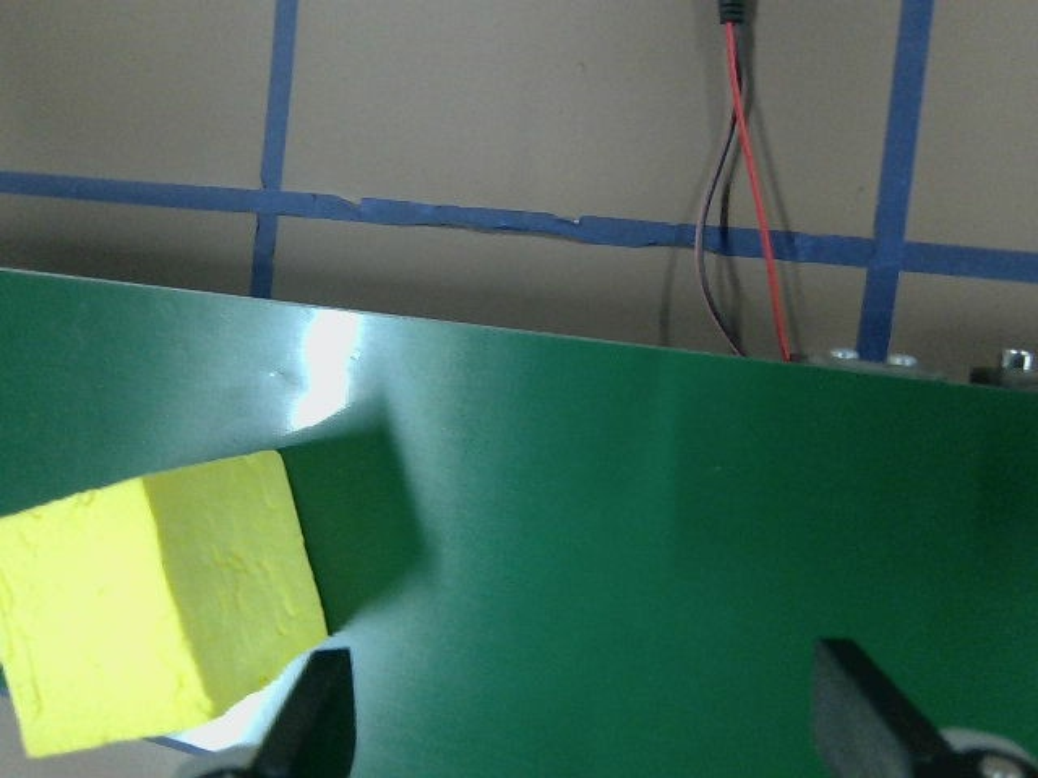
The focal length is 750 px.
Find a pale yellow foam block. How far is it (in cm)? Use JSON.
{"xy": [159, 592], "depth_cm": 18.8}
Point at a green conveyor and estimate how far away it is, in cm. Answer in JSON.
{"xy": [589, 550], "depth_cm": 21.5}
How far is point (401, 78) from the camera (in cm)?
29.4
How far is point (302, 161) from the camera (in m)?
0.306
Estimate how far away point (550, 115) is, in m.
0.280
